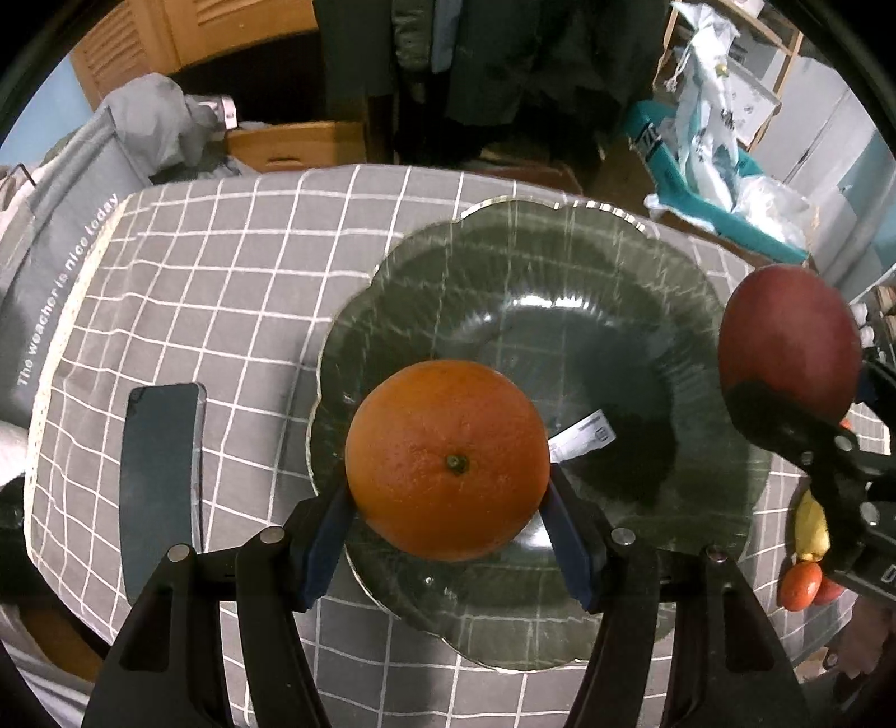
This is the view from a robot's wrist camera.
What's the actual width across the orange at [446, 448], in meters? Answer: That'd be about 0.059 m.
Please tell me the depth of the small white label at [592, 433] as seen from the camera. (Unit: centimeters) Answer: The depth is 18.5 cm.
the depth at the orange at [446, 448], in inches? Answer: Around 3.3 in.
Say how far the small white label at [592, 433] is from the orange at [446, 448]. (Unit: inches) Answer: Somewhere around 5.2 in.
